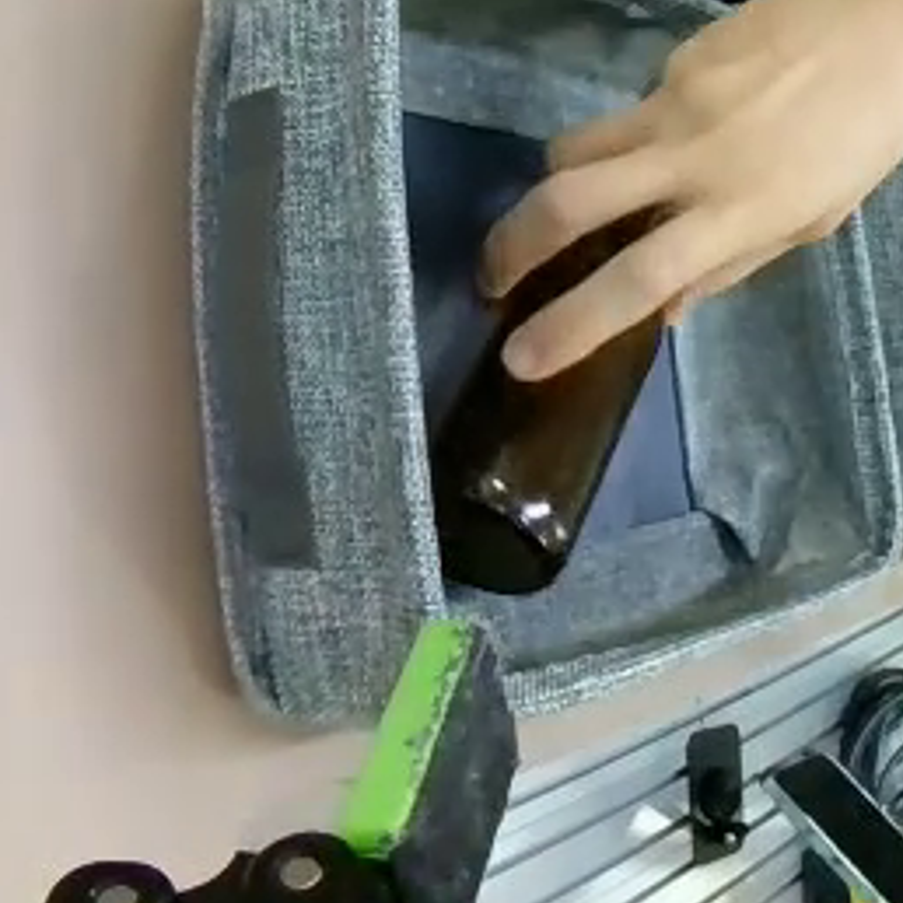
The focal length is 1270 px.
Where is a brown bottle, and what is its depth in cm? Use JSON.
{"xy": [523, 453], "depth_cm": 38.7}
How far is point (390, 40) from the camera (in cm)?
30.8
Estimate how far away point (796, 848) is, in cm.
83.8
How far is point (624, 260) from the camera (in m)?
0.389
